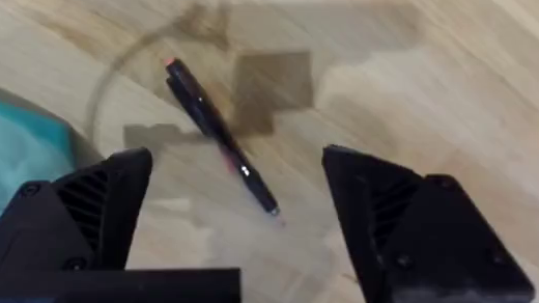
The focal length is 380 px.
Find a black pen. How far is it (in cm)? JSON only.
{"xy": [190, 93], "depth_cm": 25.1}
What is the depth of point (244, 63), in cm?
26.0
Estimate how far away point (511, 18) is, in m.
0.269
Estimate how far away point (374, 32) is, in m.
0.263
